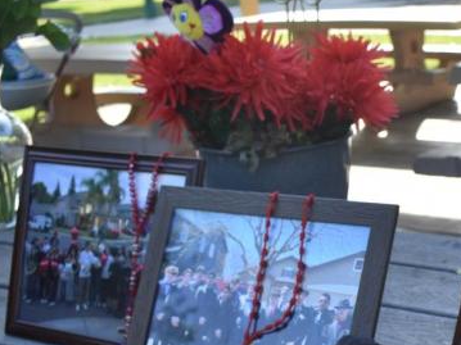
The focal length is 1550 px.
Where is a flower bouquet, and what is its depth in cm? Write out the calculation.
Position in the image: (263, 91)
Opposite edges: (135, 81), (392, 94)
Apparent size = sqrt((392 - 135)^2 + (94 - 81)^2) = 257 px
Actual size ≈ 30.6 cm
Distance = focal length * actual size / apparent size = 1550 * 30.6 / 257 = 184.6 cm
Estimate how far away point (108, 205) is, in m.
1.802
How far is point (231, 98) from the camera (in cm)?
183.4
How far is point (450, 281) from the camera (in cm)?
194.8
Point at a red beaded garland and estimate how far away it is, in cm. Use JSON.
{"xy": [253, 314], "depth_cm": 157.4}
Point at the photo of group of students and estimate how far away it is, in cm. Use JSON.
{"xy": [227, 304], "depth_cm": 159.9}
